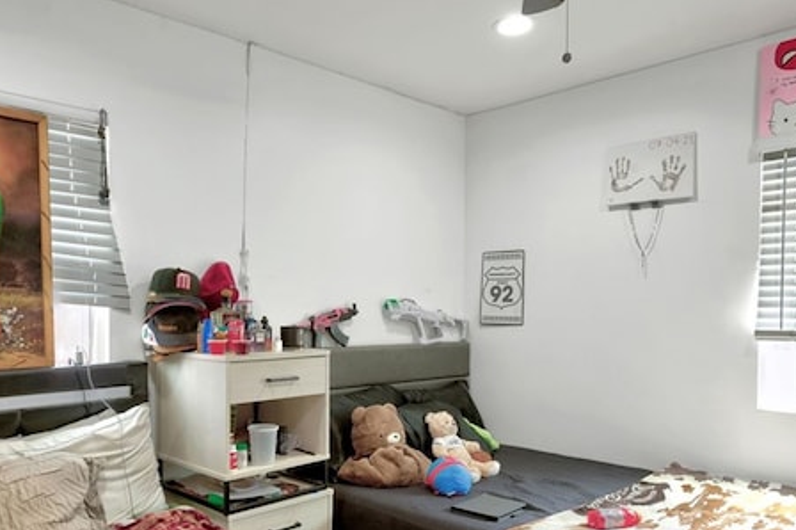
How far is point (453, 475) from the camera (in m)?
2.711
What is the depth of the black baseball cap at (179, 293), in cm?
246.9
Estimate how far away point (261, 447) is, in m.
2.475
